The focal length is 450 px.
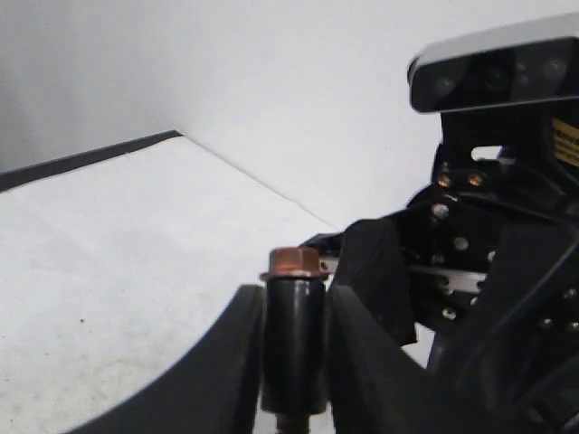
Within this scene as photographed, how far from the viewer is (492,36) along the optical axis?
0.170 m

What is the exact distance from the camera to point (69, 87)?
0.961 metres

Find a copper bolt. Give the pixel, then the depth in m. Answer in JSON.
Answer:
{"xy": [295, 262], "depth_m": 0.115}

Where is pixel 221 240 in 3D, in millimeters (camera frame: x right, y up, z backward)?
(-105, -66, -679)

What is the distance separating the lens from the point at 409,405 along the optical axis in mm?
66

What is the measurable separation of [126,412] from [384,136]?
706 mm

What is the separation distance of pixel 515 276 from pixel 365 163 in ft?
2.118

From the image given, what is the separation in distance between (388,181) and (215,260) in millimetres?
324

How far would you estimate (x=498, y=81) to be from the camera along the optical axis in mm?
170

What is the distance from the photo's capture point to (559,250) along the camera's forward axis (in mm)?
134

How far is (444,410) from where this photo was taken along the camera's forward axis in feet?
0.213

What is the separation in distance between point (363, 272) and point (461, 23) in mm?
580

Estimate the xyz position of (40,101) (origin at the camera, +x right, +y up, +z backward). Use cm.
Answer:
(-55.8, 21.4, -100.7)

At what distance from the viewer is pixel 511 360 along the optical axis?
0.132m

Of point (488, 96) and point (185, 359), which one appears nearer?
point (185, 359)

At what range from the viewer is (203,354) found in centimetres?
8.1

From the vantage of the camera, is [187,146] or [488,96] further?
[187,146]

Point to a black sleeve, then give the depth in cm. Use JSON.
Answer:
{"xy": [293, 353], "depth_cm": 10.9}

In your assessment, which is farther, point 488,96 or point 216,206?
point 216,206
